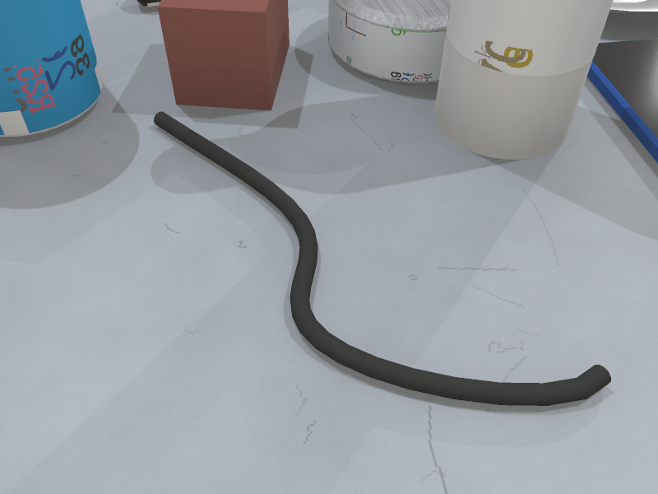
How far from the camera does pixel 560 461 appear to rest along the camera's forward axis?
6.99 inches

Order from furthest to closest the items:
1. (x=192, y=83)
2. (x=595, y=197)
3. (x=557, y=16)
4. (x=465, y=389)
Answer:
(x=192, y=83) > (x=595, y=197) > (x=557, y=16) > (x=465, y=389)

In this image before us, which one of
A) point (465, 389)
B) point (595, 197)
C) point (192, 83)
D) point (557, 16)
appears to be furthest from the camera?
point (192, 83)

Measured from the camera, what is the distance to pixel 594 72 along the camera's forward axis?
1.006 feet

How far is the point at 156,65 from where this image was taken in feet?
1.048

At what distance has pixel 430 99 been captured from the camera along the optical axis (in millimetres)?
301

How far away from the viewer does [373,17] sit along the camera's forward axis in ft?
0.945

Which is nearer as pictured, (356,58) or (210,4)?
(210,4)

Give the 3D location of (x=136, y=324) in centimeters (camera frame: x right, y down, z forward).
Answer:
(-6.3, 2.5, 20.8)

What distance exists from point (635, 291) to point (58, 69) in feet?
0.782

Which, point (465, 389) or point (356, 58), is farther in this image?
point (356, 58)

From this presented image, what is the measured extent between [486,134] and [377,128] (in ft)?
0.159

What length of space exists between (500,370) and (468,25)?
130 millimetres

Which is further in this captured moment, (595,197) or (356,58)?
(356,58)

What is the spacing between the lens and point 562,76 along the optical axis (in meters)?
0.243

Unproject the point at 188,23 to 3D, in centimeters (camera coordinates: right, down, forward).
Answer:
(-5.8, -9.3, 26.6)

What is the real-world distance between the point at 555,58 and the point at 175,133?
0.156 meters

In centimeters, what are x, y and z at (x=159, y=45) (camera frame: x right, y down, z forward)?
(-8.9, -10.5, 33.3)

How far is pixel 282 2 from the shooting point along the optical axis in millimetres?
301

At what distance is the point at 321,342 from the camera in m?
0.197

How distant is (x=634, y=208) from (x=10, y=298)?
232mm

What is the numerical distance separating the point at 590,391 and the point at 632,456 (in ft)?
0.066

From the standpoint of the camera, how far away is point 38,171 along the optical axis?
26.2cm
